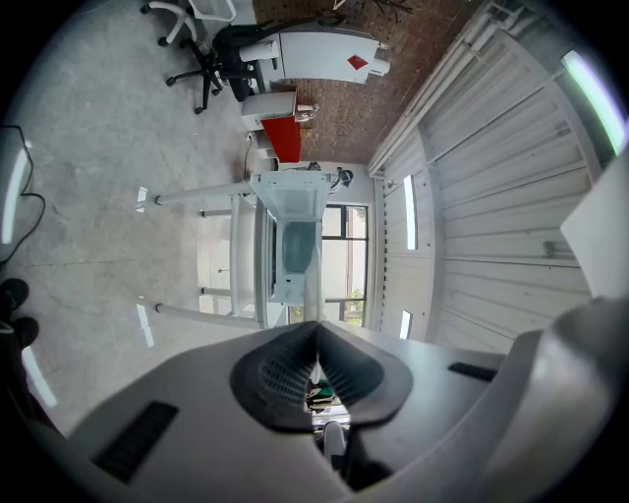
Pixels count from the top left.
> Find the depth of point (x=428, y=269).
Maybe 2.139 m.
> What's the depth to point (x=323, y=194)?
It's about 0.480 m away.
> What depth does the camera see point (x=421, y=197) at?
Around 2.250 m.
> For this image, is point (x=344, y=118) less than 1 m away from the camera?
No
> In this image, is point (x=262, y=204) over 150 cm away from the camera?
No
